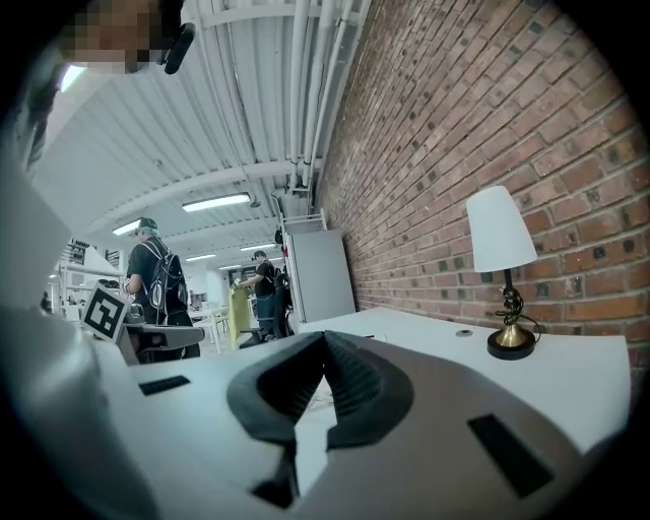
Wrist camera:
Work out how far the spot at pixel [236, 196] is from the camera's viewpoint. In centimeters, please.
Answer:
211.1
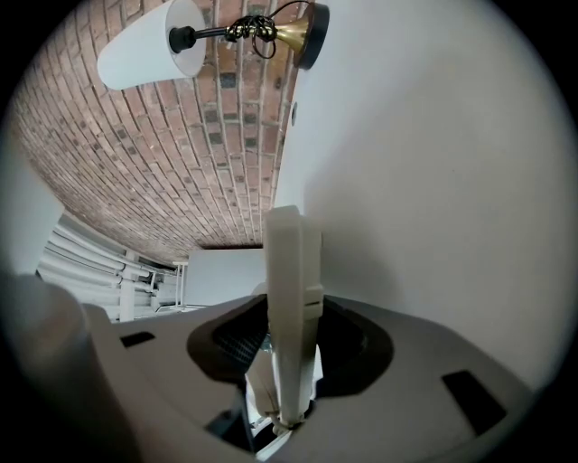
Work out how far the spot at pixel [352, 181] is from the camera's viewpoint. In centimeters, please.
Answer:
11.3
